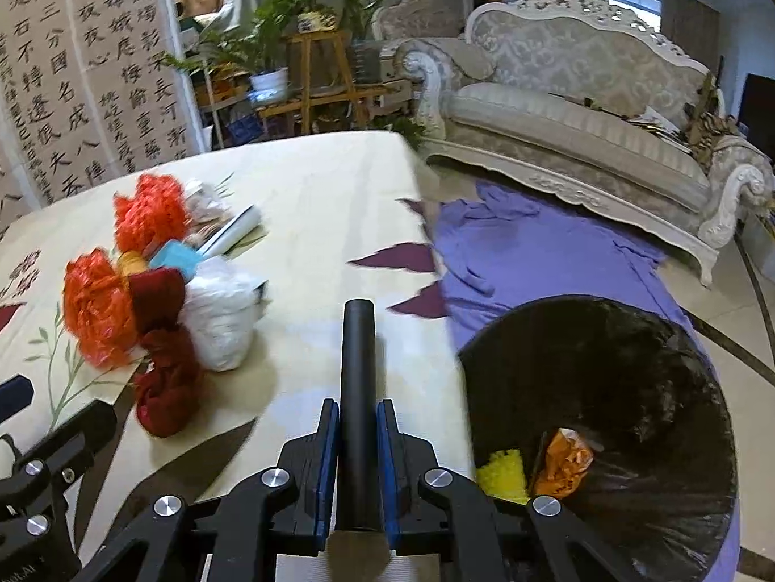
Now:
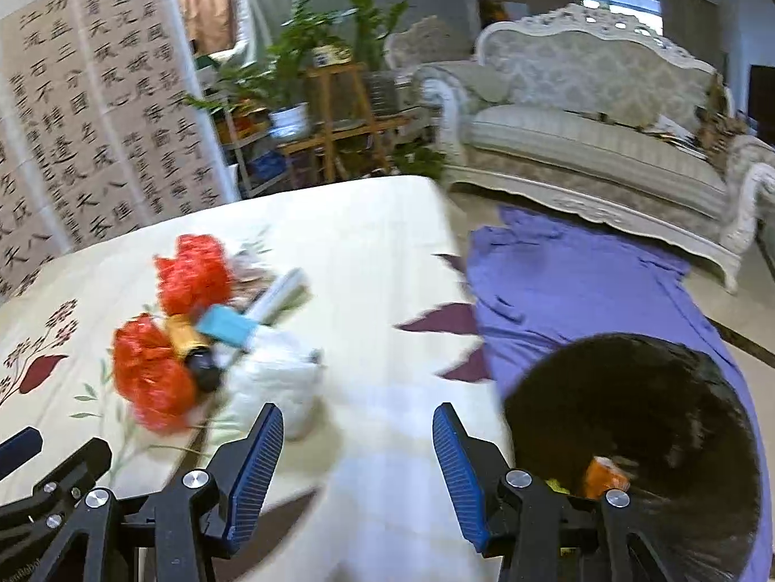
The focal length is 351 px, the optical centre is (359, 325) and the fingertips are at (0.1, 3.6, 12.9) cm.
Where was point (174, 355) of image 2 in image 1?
[120, 285]
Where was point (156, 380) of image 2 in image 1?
[101, 311]
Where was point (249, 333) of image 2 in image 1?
[196, 265]
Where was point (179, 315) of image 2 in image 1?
[132, 252]
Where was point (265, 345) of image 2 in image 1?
[206, 273]
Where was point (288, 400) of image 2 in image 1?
[224, 328]
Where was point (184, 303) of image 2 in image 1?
[138, 240]
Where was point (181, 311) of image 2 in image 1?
[134, 248]
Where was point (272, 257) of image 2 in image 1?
[232, 200]
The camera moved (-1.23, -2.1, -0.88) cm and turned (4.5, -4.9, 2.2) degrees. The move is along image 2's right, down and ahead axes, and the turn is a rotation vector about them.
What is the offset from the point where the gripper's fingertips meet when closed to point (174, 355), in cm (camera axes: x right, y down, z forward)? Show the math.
In image 1: (120, 285)
Lens distortion: too large to triangulate
Depth ≈ 17.9 cm
Right of the camera ≈ -10.5 cm
Down from the camera ≈ 1.7 cm
Offset = (right, down, depth) - fingertips = (-10.5, 1.7, 17.9) - (0.1, 3.6, 12.9) = (-10.6, -1.9, 5.0) cm
Is that point where the fingertips would close? no
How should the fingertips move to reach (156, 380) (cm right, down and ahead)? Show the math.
In image 1: (101, 311)
Lens distortion: too large to triangulate
Depth ≈ 16.9 cm
Right of the camera ≈ -11.2 cm
Down from the camera ≈ 3.1 cm
Offset = (right, down, depth) - fingertips = (-11.2, 3.1, 16.9) - (0.1, 3.6, 12.9) = (-11.3, -0.5, 4.0) cm
Is that point where the fingertips would close? no
